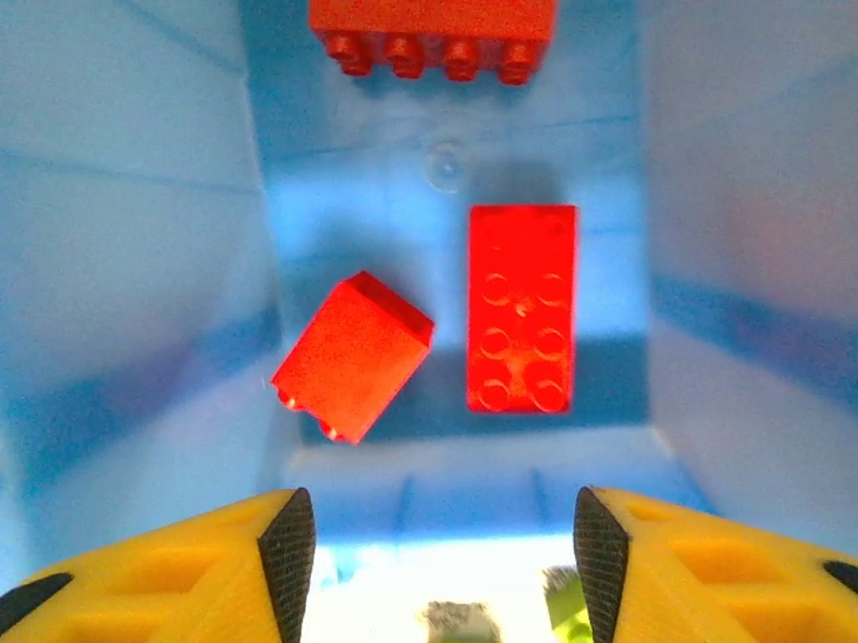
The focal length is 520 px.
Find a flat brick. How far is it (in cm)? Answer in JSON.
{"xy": [523, 308], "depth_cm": 15.4}
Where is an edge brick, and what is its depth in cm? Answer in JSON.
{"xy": [432, 34], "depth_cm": 13.5}
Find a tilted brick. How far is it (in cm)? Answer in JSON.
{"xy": [351, 355], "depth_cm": 15.1}
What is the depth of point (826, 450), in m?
0.087
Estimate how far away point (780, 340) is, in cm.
9.8
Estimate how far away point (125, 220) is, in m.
0.110
